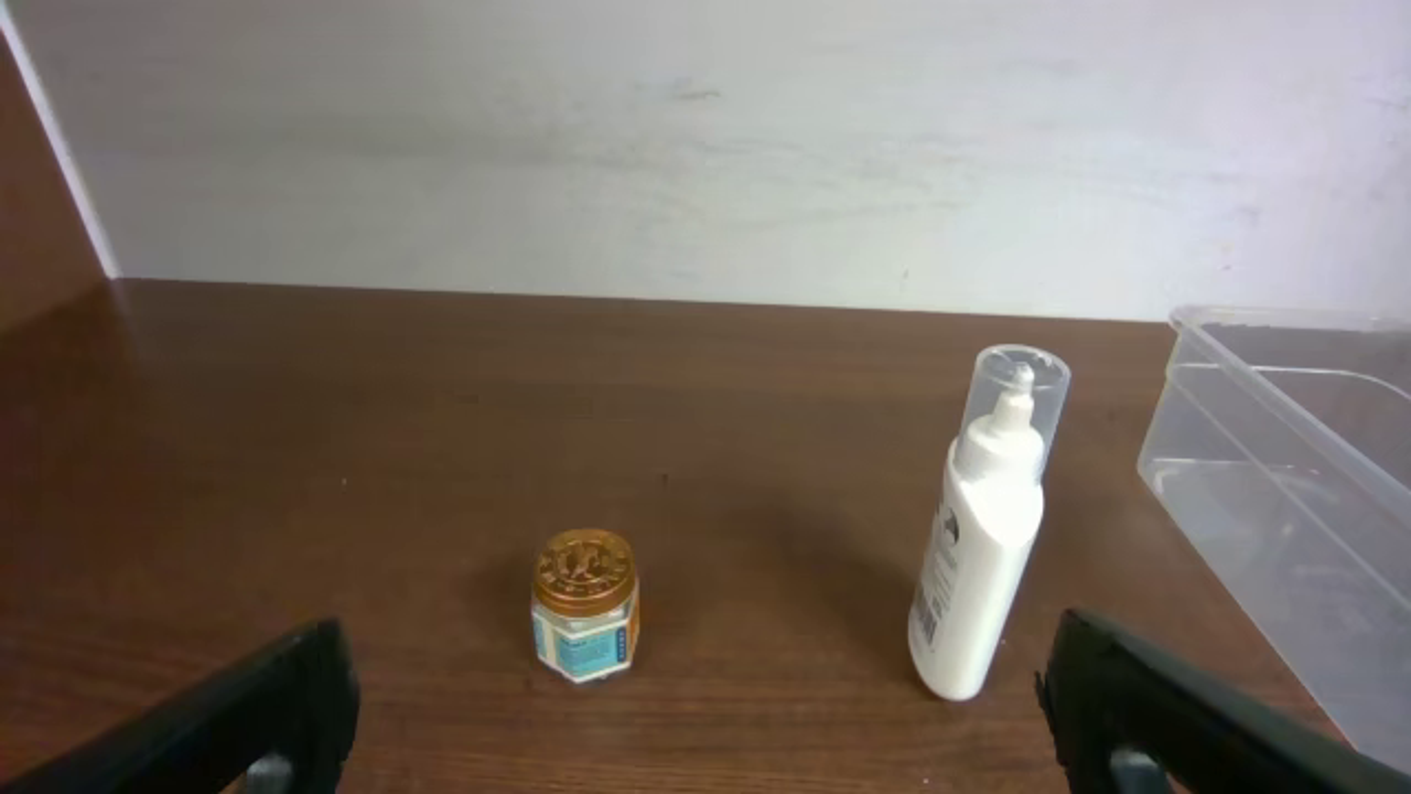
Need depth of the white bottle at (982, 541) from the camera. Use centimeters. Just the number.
23.8

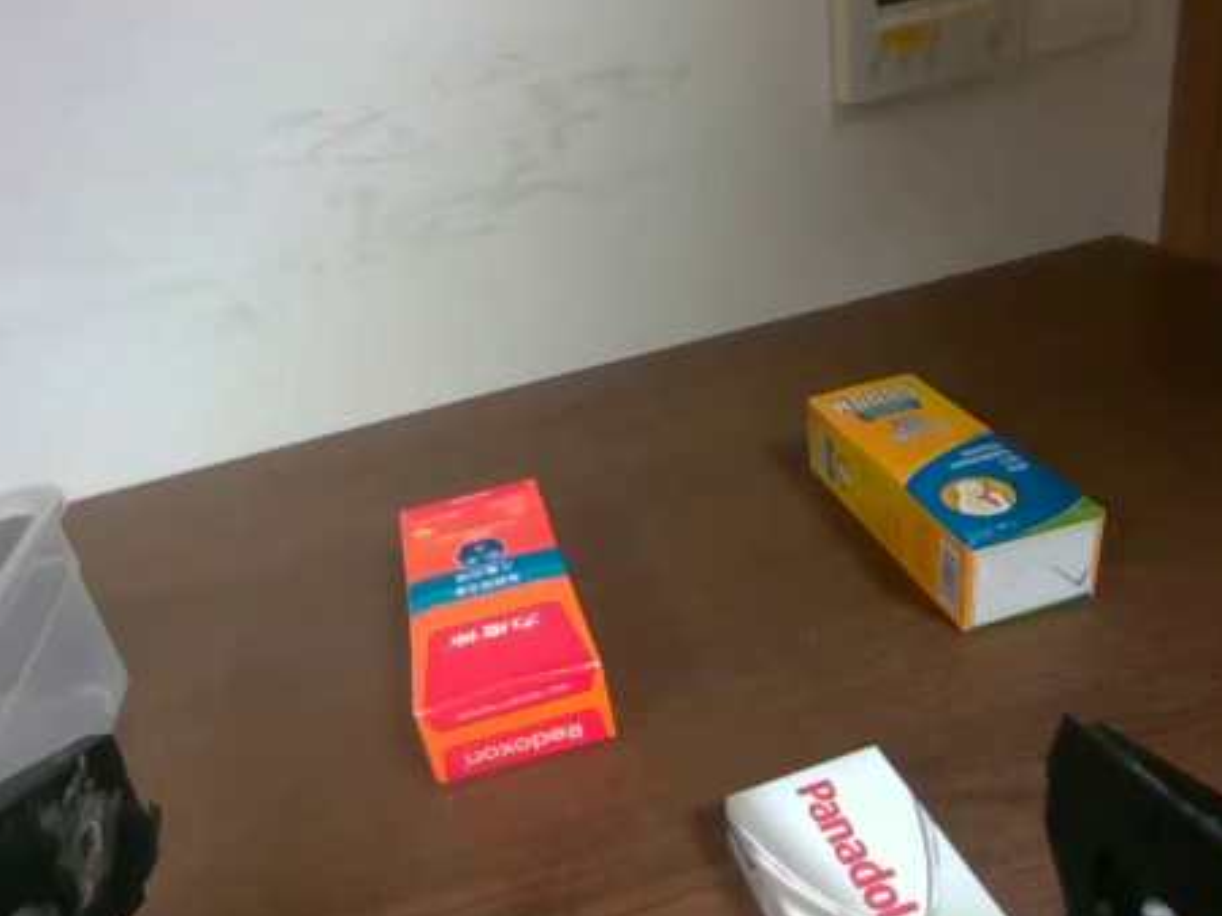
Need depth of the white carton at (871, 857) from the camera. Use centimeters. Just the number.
24.3

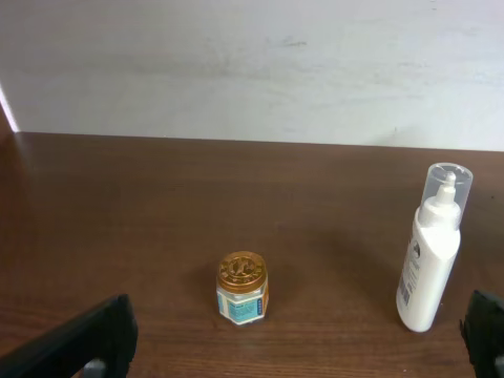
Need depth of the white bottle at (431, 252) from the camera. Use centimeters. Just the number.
23.8

